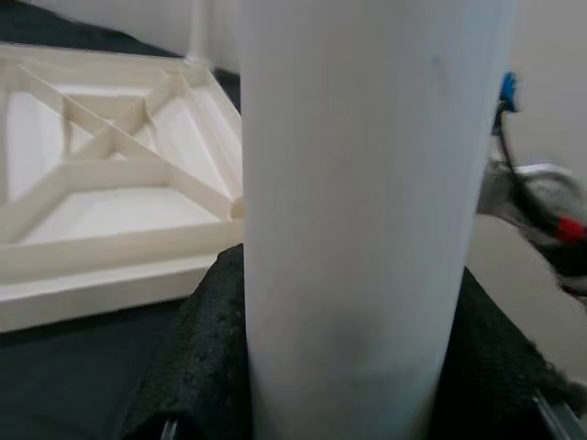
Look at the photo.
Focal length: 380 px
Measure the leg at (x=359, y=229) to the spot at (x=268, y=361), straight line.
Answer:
2.6 centimetres
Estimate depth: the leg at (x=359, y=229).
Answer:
5.3 centimetres
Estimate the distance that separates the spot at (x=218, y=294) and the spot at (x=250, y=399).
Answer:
1.9 centimetres
